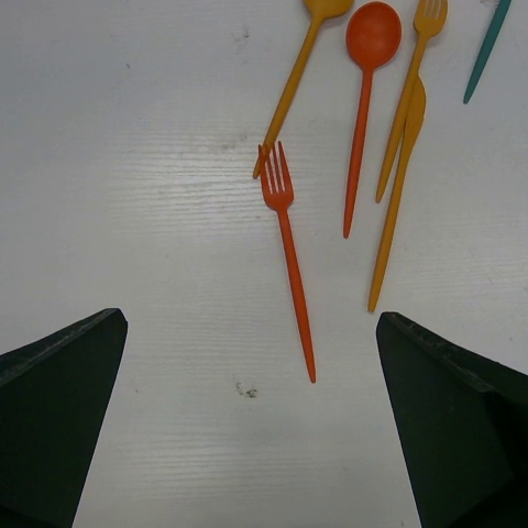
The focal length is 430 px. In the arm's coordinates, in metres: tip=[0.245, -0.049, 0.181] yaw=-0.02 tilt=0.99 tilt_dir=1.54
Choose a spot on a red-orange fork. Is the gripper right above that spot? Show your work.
Red-orange fork: at (292, 259)
Spot straight below the gripper: (256, 319)
Offset right in the image ≈ 0.026 m
Offset up in the image ≈ 0.044 m
Image right, in the arm's axes = (cos(yaw), sin(yaw)) = (cos(-0.02), sin(-0.02)) = (1.000, -0.020)
Image up, in the arm's axes = (-sin(yaw), cos(yaw)) = (0.020, 1.000)
Move = offset right · image right + offset up · image up = 0.026 · (1.000, -0.020) + 0.044 · (0.020, 1.000) = (0.027, 0.043) m
Target = tip + move = (0.245, -0.049) + (0.027, 0.043) = (0.272, -0.006) m
Length of the move = √(0.027² + 0.043²) = 0.051 m
Lined up (within 0.02 m)? 0.051 ≥ 0.02, so no
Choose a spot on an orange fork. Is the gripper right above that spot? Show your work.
Orange fork: at (408, 99)
Spot straight below the gripper: (256, 319)
Offset right in the image ≈ 0.115 m
Offset up in the image ≈ 0.164 m
Image right, in the arm's axes = (cos(yaw), sin(yaw)) = (cos(-0.02), sin(-0.02)) = (1.000, -0.020)
Image up, in the arm's axes = (-sin(yaw), cos(yaw)) = (0.020, 1.000)
Move = offset right · image right + offset up · image up = 0.115 · (1.000, -0.020) + 0.164 · (0.020, 1.000) = (0.118, 0.162) m
Target = tip + move = (0.245, -0.049) + (0.118, 0.162) = (0.363, 0.113) m
Length of the move = √(0.118² + 0.162²) = 0.200 m
Lined up (within 0.02 m)? 0.200 ≥ 0.02, so no
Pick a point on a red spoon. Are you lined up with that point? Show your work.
Red spoon: at (364, 99)
Spot straight below the gripper: (256, 319)
Offset right in the image ≈ 0.082 m
Offset up in the image ≈ 0.164 m
Image right, in the arm's axes = (cos(yaw), sin(yaw)) = (cos(-0.02), sin(-0.02)) = (1.000, -0.020)
Image up, in the arm's axes = (-sin(yaw), cos(yaw)) = (0.020, 1.000)
Move = offset right · image right + offset up · image up = 0.082 · (1.000, -0.020) + 0.164 · (0.020, 1.000) = (0.085, 0.162) m
Target = tip + move = (0.245, -0.049) + (0.085, 0.162) = (0.330, 0.113) m
Length of the move = √(0.085² + 0.162²) = 0.183 m
Lined up (within 0.02 m)? 0.183 ≥ 0.02, so no
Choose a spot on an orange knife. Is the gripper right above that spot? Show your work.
Orange knife: at (397, 198)
Spot straight below the gripper: (256, 319)
Offset right in the image ≈ 0.105 m
Offset up in the image ≈ 0.089 m
Image right, in the arm's axes = (cos(yaw), sin(yaw)) = (cos(-0.02), sin(-0.02)) = (1.000, -0.020)
Image up, in the arm's axes = (-sin(yaw), cos(yaw)) = (0.020, 1.000)
Move = offset right · image right + offset up · image up = 0.105 · (1.000, -0.020) + 0.089 · (0.020, 1.000) = (0.107, 0.087) m
Target = tip + move = (0.245, -0.049) + (0.107, 0.087) = (0.352, 0.038) m
Length of the move = √(0.107² + 0.087²) = 0.138 m
Lined up (within 0.02 m)? 0.138 ≥ 0.02, so no
